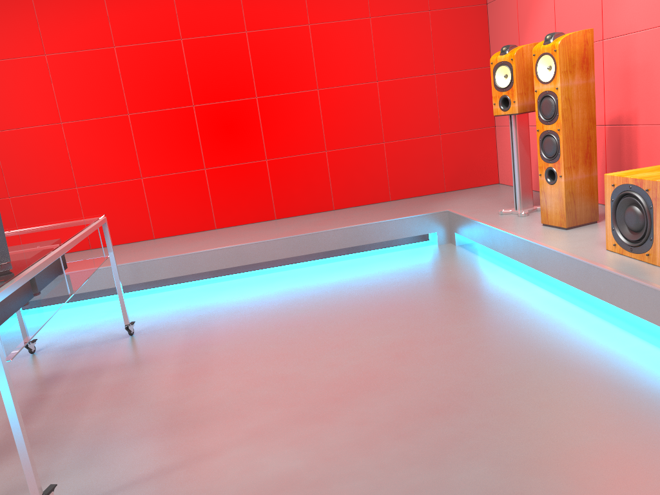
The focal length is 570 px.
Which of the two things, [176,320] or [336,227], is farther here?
[336,227]

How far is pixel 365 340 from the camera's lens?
2.66m

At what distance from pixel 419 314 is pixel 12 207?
3.35 meters

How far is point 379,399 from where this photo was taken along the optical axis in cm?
210

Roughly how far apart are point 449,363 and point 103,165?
10.9 ft

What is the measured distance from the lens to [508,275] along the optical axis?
332cm

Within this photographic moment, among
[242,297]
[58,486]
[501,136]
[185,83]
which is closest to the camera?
[58,486]

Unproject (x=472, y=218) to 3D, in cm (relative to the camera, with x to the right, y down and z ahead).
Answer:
(94, -19, 378)

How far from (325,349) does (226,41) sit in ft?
9.41

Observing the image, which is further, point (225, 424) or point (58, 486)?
point (225, 424)

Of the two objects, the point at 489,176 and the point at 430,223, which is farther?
the point at 489,176

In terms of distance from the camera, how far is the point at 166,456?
1.93 metres

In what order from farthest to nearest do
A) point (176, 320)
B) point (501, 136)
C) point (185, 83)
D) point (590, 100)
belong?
point (501, 136), point (185, 83), point (176, 320), point (590, 100)

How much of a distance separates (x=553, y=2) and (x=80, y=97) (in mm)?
3463

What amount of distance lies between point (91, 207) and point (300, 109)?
6.04ft

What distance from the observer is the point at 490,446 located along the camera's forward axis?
1.74 m

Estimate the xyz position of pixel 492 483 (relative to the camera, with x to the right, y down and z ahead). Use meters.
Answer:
(0.45, 0.65, 1.57)

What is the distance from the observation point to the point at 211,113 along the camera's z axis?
453 centimetres

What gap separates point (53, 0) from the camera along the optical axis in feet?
13.7

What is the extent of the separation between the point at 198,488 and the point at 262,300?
180 cm

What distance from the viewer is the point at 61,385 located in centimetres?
263

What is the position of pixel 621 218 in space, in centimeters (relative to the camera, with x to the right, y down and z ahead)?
(131, -13, 256)

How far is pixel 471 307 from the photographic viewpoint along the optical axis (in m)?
2.89
